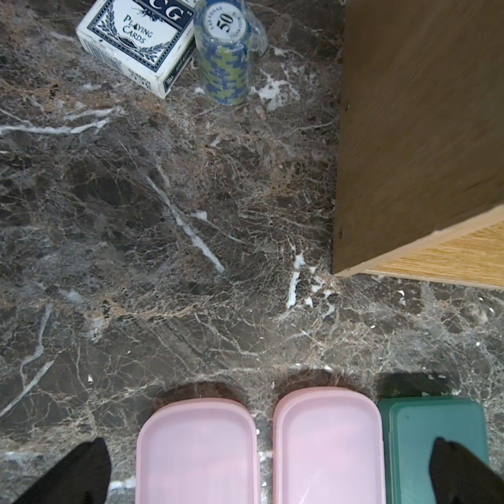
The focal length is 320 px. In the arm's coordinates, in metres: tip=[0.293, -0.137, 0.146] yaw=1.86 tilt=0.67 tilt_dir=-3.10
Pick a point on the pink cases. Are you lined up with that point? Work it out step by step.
Pink cases: pixel (196, 484)
Where the gripper would land if it went straight down: (239, 387)
Error right in the image: about -0.026 m
Error up in the image: about -0.050 m
Image right, in the arm's axes = (cos(yaw), sin(yaw)) = (cos(1.86), sin(1.86)) = (-0.285, 0.958)
Image up, in the arm's axes = (-sin(yaw), cos(yaw)) = (-0.958, -0.285)
Move = error right * image right + error up * image up = -0.026 * (-0.285, 0.958) + (-0.050) * (-0.958, -0.285) = (0.055, -0.011) m
New position = tip + move = (0.293, -0.137) + (0.055, -0.011) = (0.348, -0.148) m
Length of the move = sqrt(0.055^2 + (-0.011)^2) = 0.056 m
Lined up (within 0.02 m)? 0.056 >= 0.02, so no
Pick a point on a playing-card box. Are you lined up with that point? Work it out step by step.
Playing-card box: pixel (137, 39)
Where the gripper would land if it went straight down: (239, 387)
Error right in the image: about -0.077 m
Error up in the image: about 0.231 m
Image right, in the arm's axes = (cos(yaw), sin(yaw)) = (cos(1.86), sin(1.86)) = (-0.285, 0.958)
Image up, in the arm's axes = (-sin(yaw), cos(yaw)) = (-0.958, -0.285)
Move = error right * image right + error up * image up = -0.077 * (-0.285, 0.958) + 0.231 * (-0.958, -0.285) = (-0.199, -0.140) m
New position = tip + move = (0.293, -0.137) + (-0.199, -0.140) = (0.094, -0.277) m
Length of the move = sqrt((-0.199)^2 + (-0.140)^2) = 0.243 m
Lined up (within 0.02 m)? 0.243 >= 0.02, so no
